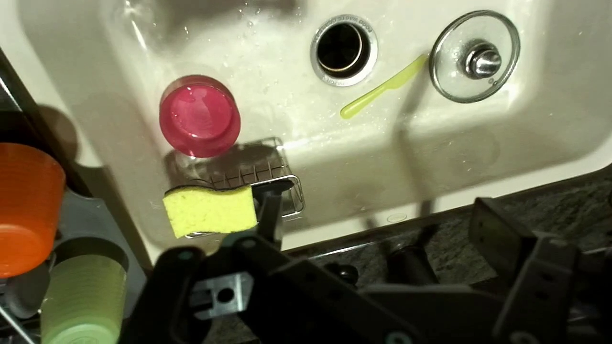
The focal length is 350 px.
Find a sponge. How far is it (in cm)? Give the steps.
Location: (204, 209)
Endpoints: (167, 213), (253, 204)
Size in the image = √((253 - 167)² + (213 - 204)²) = 86 px
Actual size ≈ 11.4 cm
Depth = focal length · actual size / size in the image = 350 · 11.4 / 86 = 46.4 cm
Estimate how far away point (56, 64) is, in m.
0.37
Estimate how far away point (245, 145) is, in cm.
61.9
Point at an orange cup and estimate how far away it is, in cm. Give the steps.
Location: (32, 177)
Endpoints: (32, 147), (32, 268)
Size in the image = 268 - 147 = 121 px
Actual size ≈ 9.8 cm
Depth = focal length · actual size / size in the image = 350 · 9.8 / 121 = 28.3 cm
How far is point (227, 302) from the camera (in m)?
0.12
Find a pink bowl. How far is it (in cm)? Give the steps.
Location: (198, 109)
Endpoints: (199, 75), (199, 156)
Size in the image = 156 - 75 = 81 px
Actual size ≈ 12.9 cm
Depth = focal length · actual size / size in the image = 350 · 12.9 / 81 = 55.7 cm
